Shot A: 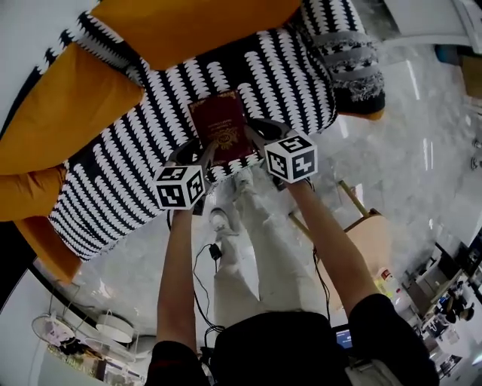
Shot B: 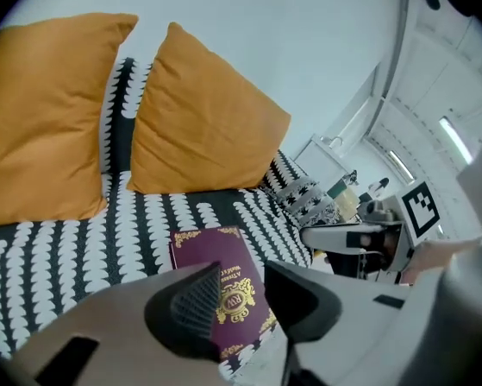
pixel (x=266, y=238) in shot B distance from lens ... 0.398 meters
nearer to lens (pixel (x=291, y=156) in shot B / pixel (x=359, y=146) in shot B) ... pixel (x=291, y=156) in shot B
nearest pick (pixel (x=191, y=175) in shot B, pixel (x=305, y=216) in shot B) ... pixel (x=191, y=175) in shot B
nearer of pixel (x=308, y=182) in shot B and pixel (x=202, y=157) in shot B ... pixel (x=202, y=157) in shot B
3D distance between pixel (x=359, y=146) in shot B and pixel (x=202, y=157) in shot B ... 5.931 meters
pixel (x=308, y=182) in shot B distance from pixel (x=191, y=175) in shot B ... 0.460 meters
